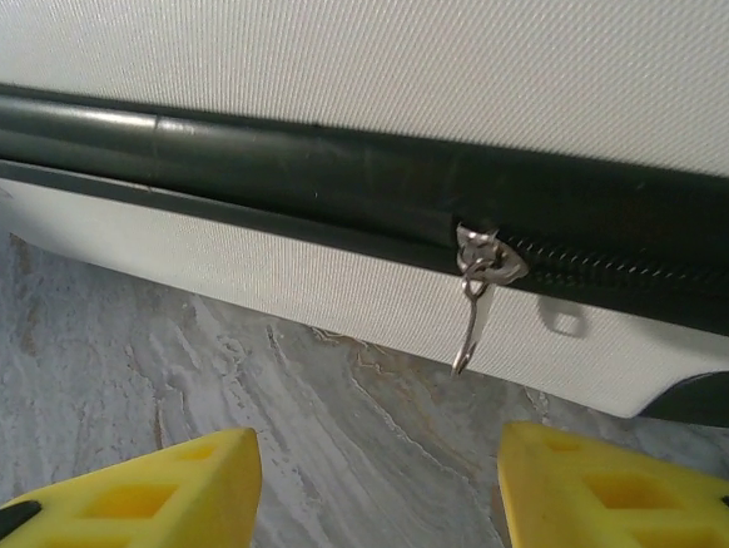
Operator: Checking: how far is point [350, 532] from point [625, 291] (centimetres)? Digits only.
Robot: 12.5
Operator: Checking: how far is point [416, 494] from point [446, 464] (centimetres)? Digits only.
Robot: 1.4
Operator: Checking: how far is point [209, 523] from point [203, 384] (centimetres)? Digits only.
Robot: 14.2
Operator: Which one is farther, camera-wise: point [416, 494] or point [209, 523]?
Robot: point [416, 494]
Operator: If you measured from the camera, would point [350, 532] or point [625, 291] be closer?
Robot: point [625, 291]
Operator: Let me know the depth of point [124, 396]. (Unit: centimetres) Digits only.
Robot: 20.8
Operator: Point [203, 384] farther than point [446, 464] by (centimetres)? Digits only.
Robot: 3.4
